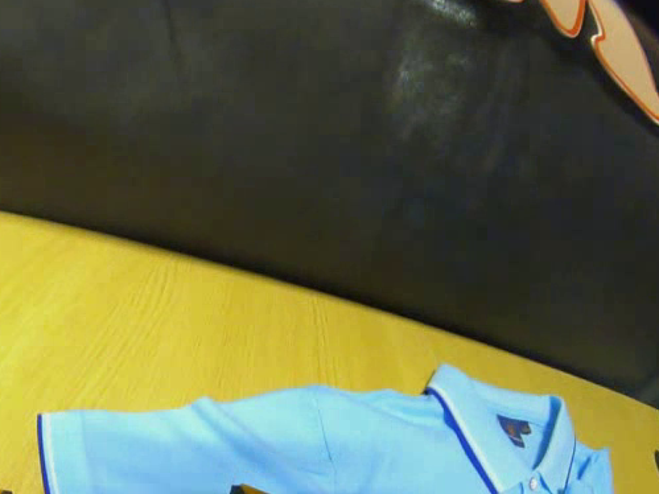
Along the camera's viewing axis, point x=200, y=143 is 28.8 centimetres out.
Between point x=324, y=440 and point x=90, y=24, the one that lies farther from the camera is point x=90, y=24.
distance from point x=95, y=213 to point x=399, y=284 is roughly 26.2 centimetres
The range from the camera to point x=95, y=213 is 30.2 centimetres.
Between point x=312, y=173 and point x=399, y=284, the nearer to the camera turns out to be point x=312, y=173.
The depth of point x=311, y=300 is 32.9 centimetres.
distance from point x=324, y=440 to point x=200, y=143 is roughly 23.3 centimetres
